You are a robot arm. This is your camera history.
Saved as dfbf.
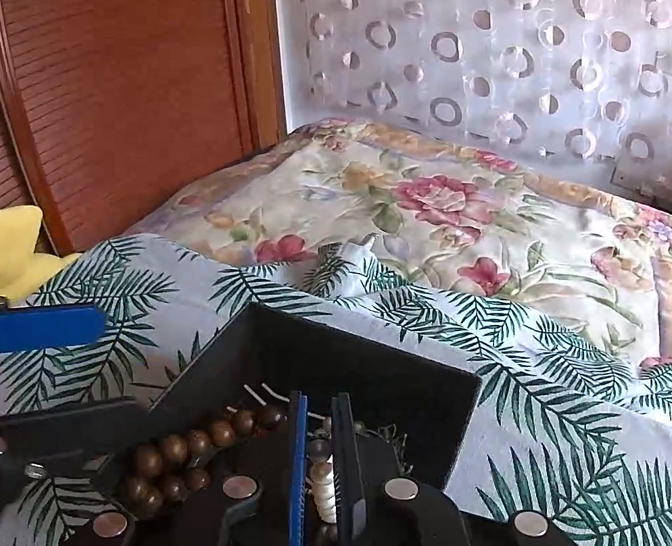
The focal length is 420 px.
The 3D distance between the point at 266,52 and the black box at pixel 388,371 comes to 2.12m.
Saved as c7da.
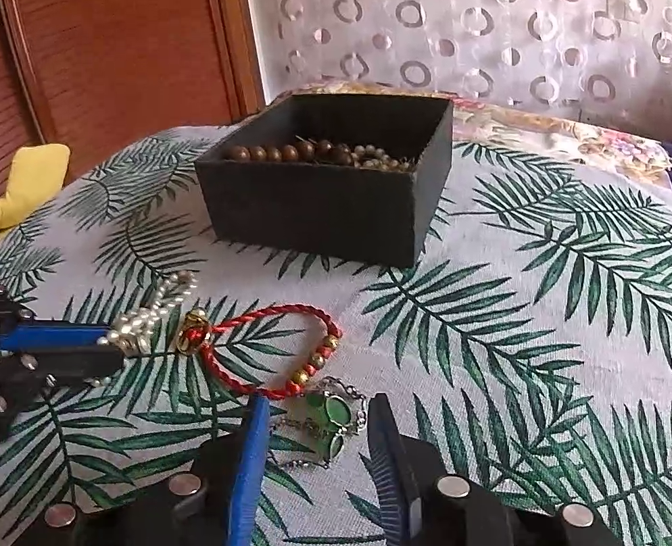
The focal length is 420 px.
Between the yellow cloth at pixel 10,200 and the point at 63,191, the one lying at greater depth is the yellow cloth at pixel 10,200.
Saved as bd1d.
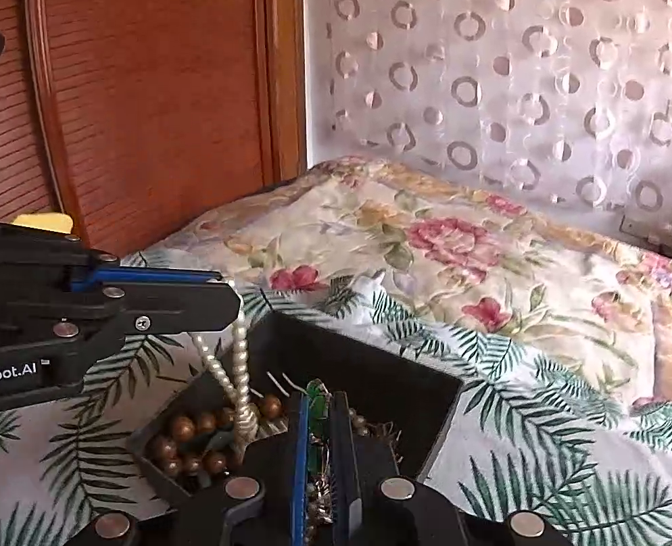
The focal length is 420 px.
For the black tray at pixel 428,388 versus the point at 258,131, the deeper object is the point at 258,131.
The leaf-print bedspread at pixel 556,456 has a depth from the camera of 0.22m.
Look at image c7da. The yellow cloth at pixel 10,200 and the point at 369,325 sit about 0.64m from each other.
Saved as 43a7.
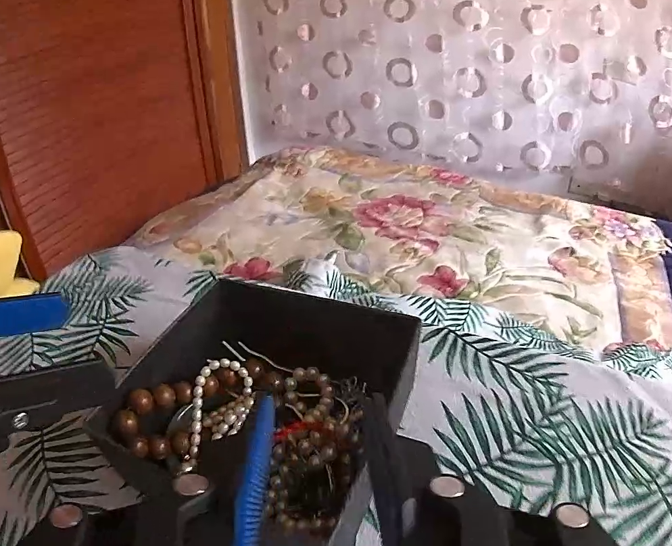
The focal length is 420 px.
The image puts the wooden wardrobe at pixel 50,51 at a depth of 0.68m.
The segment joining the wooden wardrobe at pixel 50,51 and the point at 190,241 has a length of 0.58m.
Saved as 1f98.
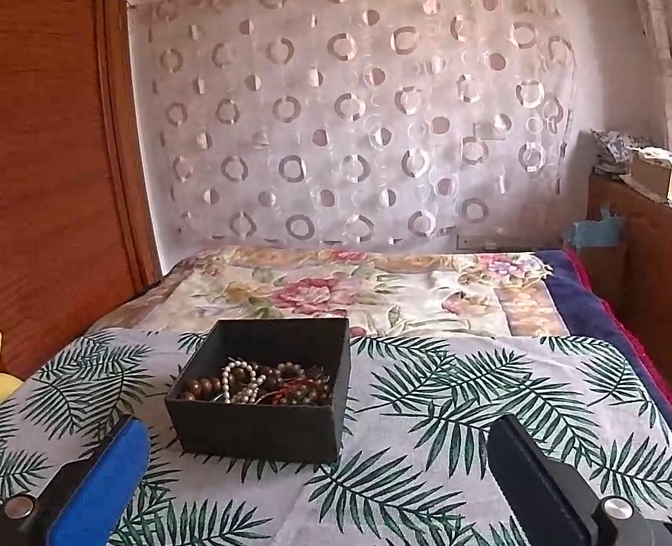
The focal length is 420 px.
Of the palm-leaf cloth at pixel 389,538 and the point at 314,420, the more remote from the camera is the point at 314,420.
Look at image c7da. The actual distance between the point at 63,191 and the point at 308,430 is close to 0.40m.
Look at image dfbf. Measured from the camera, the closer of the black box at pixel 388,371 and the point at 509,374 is the black box at pixel 388,371.
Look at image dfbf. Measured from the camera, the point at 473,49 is 1.59m away.
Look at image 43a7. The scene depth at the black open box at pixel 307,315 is 0.23m.
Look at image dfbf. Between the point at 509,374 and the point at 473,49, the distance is 1.79m.
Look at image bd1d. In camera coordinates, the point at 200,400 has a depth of 0.21m.
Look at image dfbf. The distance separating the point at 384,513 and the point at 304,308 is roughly 0.23m.
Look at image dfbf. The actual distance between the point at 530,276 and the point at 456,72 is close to 1.33m.
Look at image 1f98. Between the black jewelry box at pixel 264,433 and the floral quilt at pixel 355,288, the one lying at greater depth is the floral quilt.
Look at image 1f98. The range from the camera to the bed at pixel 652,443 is 0.24m.
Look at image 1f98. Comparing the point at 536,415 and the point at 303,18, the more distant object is the point at 303,18.
